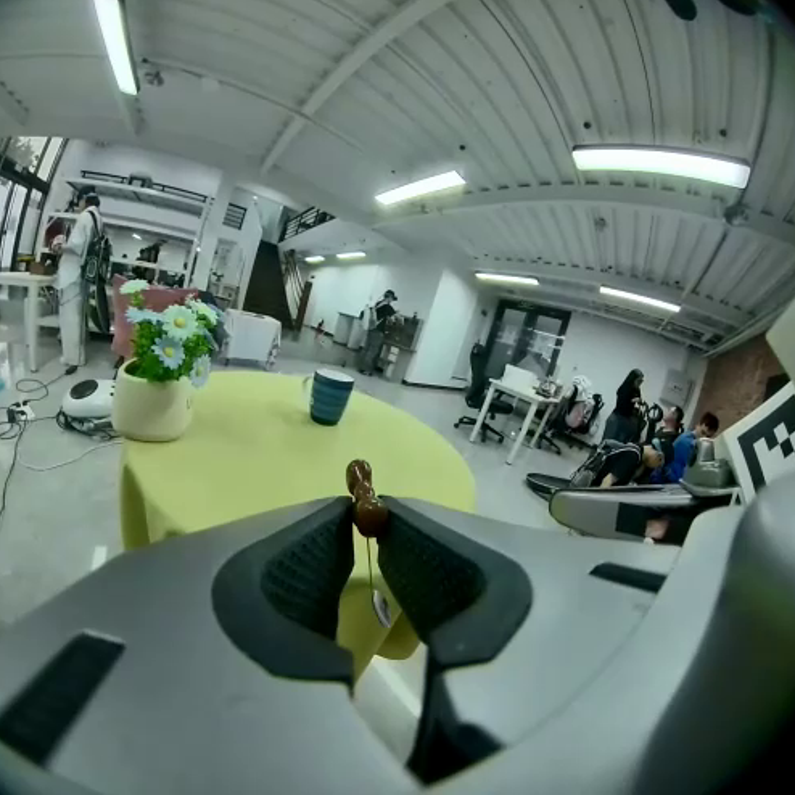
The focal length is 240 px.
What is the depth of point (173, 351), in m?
0.225
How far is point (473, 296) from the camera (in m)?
5.235
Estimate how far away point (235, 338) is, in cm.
288.8
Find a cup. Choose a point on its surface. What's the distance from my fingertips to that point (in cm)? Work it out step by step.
Where the fingertips would meet: at (379, 492), depth ~ 11.0 cm
Cup: at (330, 398), depth ~ 45.2 cm
Ahead = object depth - fingertip depth = 45.2 - 11.0 = 34.2 cm
Right of the fingertips ~ -6.8 cm
Down from the fingertips ~ -2.0 cm
Distance = sqrt(ahead**2 + right**2 + down**2) = sqrt(34.2**2 + (-6.8)**2 + (-2.0)**2) = 34.9 cm
